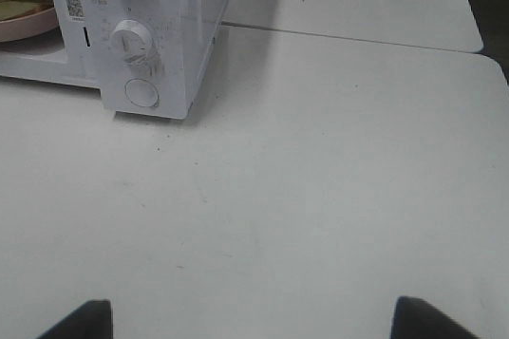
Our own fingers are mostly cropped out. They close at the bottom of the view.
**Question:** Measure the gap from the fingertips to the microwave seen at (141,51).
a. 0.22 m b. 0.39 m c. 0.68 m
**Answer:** b

